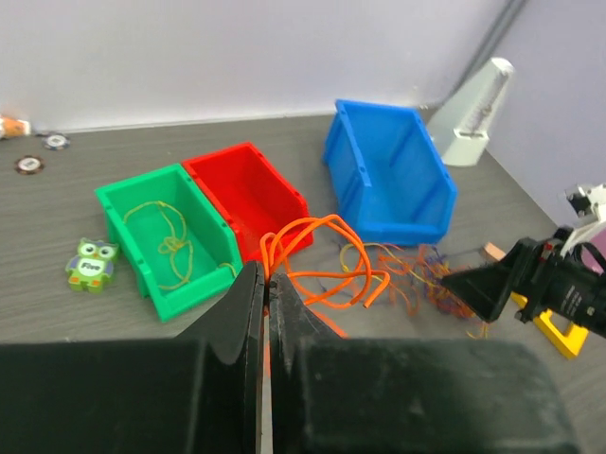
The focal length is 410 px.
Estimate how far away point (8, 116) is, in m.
0.635
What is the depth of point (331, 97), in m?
0.864
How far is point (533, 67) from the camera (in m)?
0.824
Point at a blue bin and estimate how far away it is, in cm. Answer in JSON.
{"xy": [391, 180], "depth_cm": 76.0}
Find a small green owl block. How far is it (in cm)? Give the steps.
Pixel: (90, 267)
Opposite edges: (70, 262), (112, 270)
Size in pixels = √((112 - 70)² + (270 - 262)²) = 43 px
Actual size ≈ 5.4 cm
Distance from the camera = focal length · actual size / size in pixels = 410 · 5.4 / 43 = 51.5 cm
